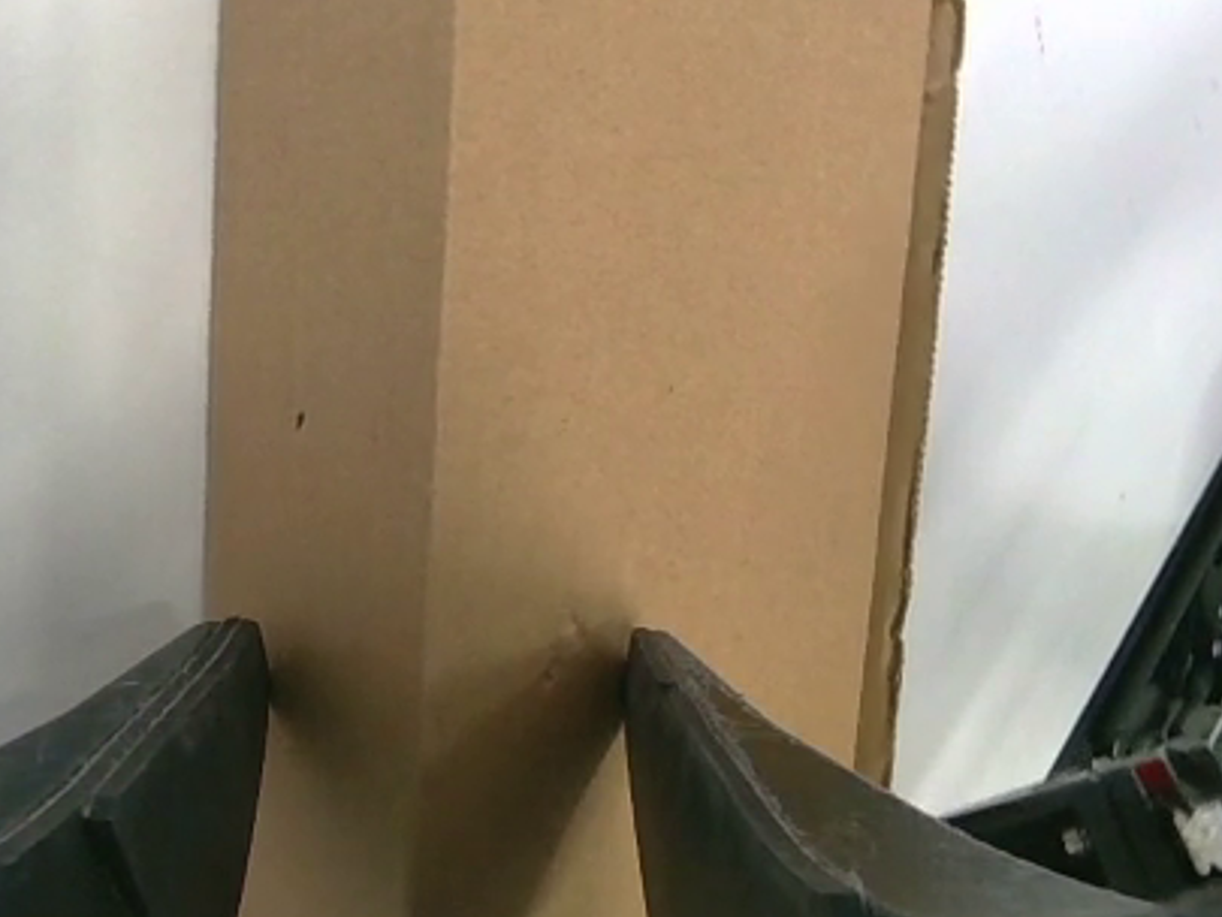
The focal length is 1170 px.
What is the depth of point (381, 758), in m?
0.131
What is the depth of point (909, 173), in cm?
17.4
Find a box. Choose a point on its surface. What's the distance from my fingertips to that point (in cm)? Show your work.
Where the fingertips would meet: at (445, 631), depth ≈ 15.0 cm
Box: at (589, 119), depth ≈ 13.0 cm
Ahead = object depth − fingertip depth = 13.0 − 15.0 = -2.0 cm
Right of the fingertips ≈ 1.7 cm
Down from the fingertips ≈ -5.9 cm
Total distance = √(ahead² + right² + down²) = √((-2.0)² + 1.7² + (-5.9)²) = 6.5 cm
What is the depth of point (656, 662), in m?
0.125
